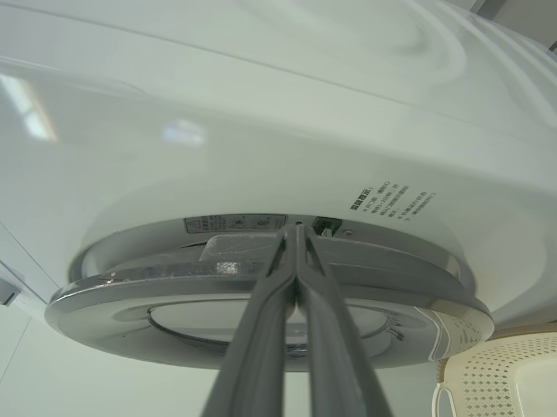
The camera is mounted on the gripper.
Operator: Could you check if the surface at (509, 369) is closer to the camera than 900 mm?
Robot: yep
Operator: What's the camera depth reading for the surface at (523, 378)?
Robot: Somewhere near 400 mm.
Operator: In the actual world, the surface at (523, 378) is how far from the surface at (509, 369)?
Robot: It's about 35 mm.
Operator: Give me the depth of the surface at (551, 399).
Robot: Somewhere near 366 mm.
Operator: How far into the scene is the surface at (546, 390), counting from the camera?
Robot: Roughly 377 mm.
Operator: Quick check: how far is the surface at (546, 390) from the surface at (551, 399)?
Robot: It's about 14 mm.
